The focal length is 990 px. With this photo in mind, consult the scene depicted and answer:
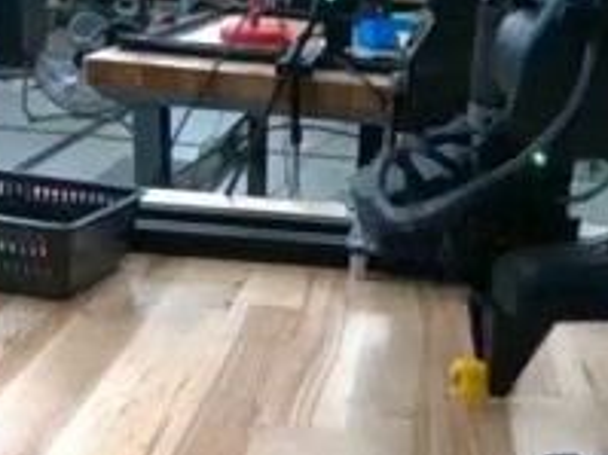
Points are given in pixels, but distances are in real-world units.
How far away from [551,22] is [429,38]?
29.8 centimetres

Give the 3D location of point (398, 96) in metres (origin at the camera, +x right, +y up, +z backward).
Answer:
(0.068, 0.091, -0.710)

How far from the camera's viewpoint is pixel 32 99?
4551mm

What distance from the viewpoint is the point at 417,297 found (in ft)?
2.332

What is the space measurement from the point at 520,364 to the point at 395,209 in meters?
0.119

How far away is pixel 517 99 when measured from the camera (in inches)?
16.23

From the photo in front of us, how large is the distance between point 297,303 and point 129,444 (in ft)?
0.716

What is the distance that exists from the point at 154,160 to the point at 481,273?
0.997 meters

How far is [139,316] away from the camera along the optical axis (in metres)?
0.661

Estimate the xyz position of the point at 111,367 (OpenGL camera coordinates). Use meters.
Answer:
(-0.106, -0.081, -0.586)

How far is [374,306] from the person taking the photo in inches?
27.14

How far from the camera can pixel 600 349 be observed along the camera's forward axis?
61.8 centimetres

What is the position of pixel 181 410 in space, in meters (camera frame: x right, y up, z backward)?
(-0.063, -0.097, -0.536)

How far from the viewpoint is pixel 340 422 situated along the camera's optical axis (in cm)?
52.2

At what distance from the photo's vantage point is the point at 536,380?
57.4cm

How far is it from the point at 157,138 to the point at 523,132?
1.063 metres

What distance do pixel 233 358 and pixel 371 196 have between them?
16.1 cm

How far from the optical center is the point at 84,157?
3.704m
